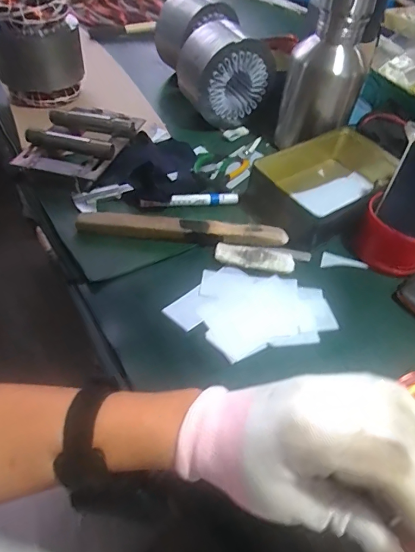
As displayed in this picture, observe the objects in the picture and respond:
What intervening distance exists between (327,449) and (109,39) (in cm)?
113.7

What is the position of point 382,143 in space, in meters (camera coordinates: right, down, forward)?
(0.324, -0.246, 0.784)

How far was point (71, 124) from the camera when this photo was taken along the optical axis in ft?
2.263

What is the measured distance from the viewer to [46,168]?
0.619 m

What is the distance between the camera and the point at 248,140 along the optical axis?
77.2cm

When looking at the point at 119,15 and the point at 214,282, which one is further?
the point at 119,15

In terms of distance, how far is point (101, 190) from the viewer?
62.5cm

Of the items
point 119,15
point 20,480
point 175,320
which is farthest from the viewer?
point 119,15

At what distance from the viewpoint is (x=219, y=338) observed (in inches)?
19.05

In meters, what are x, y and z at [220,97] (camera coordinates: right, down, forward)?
(0.023, -0.314, 0.744)

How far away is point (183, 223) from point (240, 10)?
1.191m

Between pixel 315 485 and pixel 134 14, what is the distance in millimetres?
1310

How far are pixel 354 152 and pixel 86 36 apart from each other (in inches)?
28.99

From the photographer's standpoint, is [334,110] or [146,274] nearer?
[146,274]

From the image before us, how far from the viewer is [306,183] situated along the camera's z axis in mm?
713

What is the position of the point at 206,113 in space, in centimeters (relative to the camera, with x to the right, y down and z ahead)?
(-0.3, -31.1, 80.5)

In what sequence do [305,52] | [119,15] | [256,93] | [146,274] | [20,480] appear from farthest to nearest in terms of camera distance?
[119,15], [256,93], [305,52], [146,274], [20,480]

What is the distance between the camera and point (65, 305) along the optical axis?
1799 millimetres

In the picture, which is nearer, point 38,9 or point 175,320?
point 175,320

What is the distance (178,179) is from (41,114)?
352mm

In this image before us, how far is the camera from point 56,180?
61.3 cm

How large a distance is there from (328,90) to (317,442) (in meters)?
0.635

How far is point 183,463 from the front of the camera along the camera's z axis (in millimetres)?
264
